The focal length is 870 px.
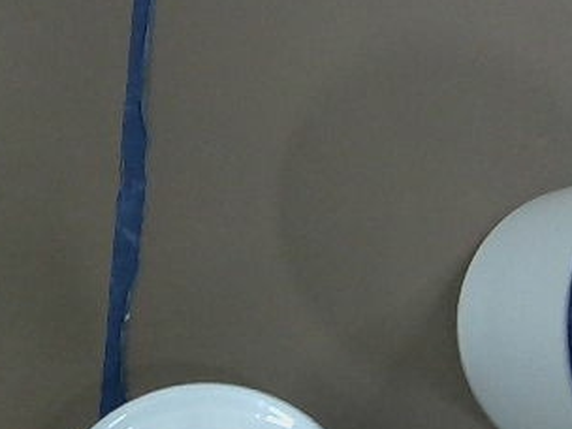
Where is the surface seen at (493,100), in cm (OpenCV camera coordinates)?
(7.2, -4.0, 31.2)

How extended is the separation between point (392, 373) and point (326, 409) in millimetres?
25

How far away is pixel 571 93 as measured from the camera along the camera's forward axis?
1.039ft

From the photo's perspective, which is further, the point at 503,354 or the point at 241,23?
the point at 241,23

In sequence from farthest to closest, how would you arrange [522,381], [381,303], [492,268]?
1. [381,303]
2. [492,268]
3. [522,381]

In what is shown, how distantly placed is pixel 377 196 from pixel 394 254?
0.021 meters

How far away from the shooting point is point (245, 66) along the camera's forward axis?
0.988 ft

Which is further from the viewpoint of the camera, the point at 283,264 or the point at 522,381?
the point at 283,264

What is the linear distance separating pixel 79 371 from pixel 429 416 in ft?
0.387

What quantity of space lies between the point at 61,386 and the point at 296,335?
80 mm

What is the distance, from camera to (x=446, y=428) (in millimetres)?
299

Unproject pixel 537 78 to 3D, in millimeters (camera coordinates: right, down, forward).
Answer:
(88, -48, 315)

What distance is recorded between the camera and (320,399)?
0.963 feet

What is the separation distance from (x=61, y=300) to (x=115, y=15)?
0.099m

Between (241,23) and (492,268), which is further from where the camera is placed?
(241,23)

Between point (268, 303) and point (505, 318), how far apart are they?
0.256 feet

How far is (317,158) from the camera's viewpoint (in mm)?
302

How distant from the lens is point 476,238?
0.307 meters

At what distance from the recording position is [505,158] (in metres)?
0.311

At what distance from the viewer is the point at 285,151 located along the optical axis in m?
0.300

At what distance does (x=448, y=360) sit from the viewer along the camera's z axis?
301 mm

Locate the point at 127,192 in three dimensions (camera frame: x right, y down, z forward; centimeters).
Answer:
(-5.4, -0.7, 29.1)

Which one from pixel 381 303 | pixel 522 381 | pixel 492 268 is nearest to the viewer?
pixel 522 381
